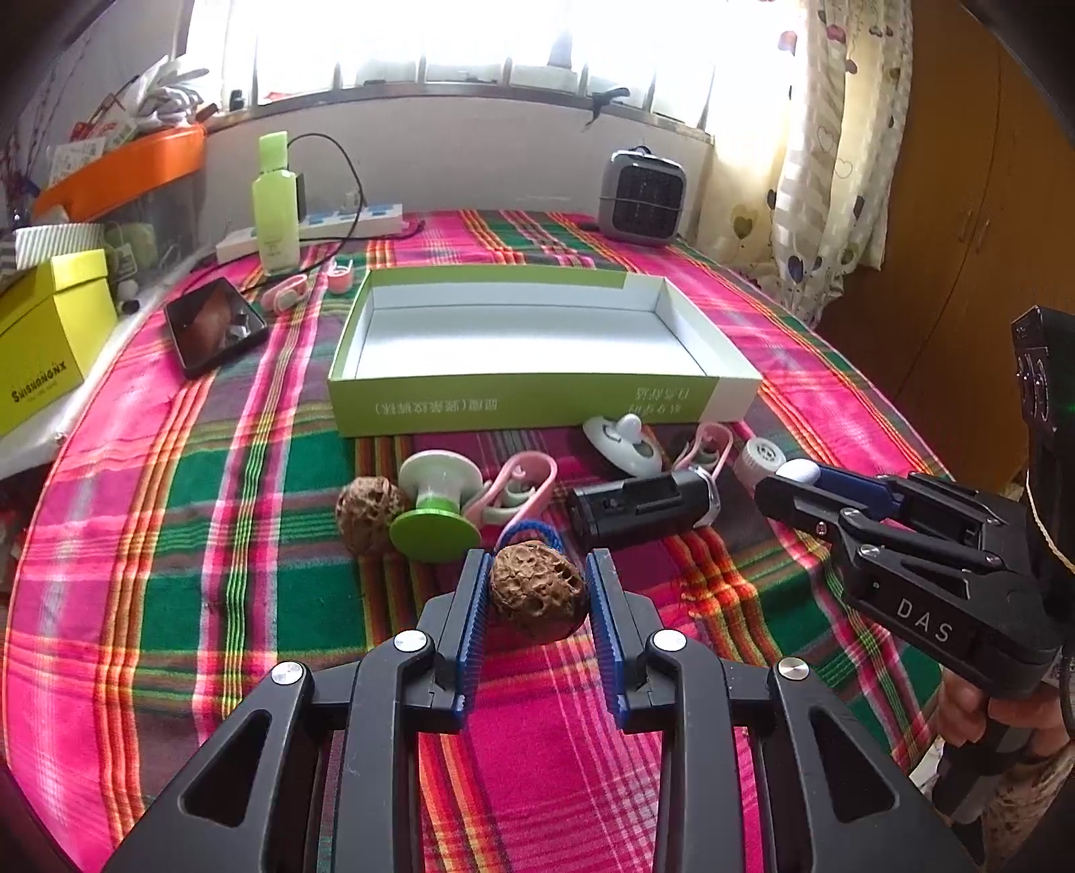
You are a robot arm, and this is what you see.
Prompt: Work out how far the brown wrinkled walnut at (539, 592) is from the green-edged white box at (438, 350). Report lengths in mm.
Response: 200 mm

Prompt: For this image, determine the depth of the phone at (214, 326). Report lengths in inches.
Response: 9.6 in

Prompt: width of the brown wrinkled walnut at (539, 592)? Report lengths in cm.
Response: 2.9 cm

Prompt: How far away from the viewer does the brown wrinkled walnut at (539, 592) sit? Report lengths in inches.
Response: 3.9 in

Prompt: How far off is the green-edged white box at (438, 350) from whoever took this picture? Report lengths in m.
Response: 0.257 m

